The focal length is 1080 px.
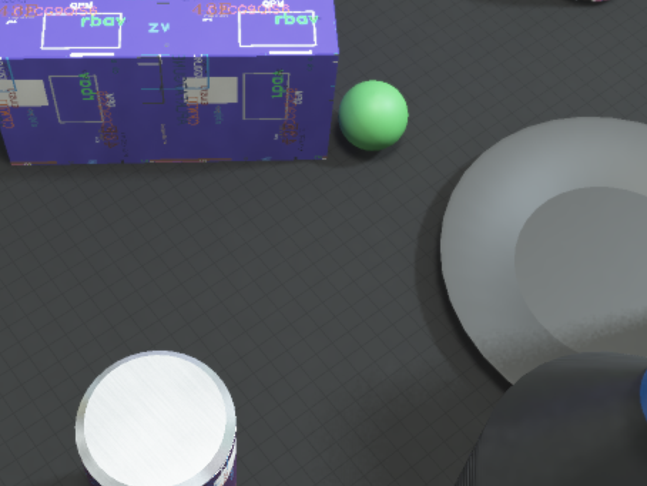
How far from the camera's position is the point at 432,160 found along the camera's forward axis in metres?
0.670

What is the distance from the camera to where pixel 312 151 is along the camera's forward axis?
65.6 cm

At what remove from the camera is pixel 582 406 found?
0.296m

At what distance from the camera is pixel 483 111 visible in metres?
0.693

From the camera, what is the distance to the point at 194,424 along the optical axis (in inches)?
17.43

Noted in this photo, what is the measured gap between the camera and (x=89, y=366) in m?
0.584

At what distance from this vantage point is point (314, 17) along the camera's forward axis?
0.592 metres

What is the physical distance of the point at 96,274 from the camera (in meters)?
0.613

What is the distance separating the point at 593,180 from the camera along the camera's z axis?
2.177ft
